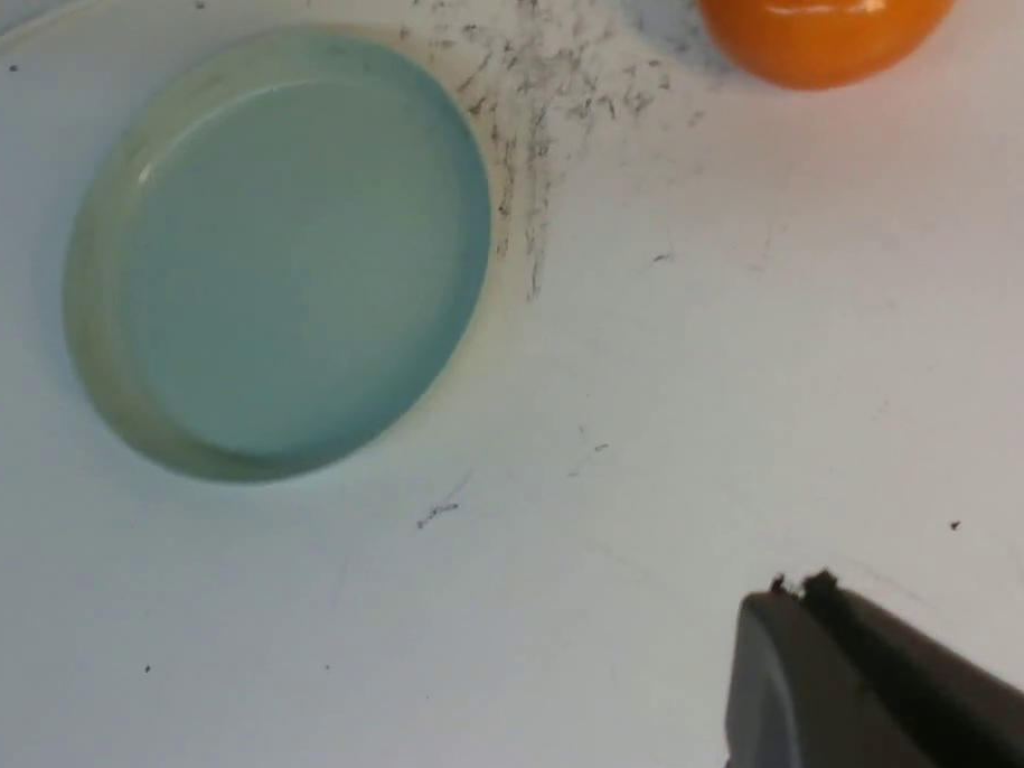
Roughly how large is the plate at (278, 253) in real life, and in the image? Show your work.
Real span ≈ 18.7 cm
Edge pixels: (161, 462), (395, 53)
Apparent span = sqrt((395 - 161)^2 + (462 - 53)^2) = 471 px
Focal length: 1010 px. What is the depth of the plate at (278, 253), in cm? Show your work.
Distance from the camera = focal length * real span / apparent span = 1010 * 18.7 / 471 = 40.1 cm
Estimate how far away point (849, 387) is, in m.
0.33
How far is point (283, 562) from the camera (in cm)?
38.8
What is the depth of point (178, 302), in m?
0.43
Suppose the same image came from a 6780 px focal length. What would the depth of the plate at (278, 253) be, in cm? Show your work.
Distance from the camera = focal length * real span / apparent span = 6780 * 18.7 / 471 = 269.2 cm
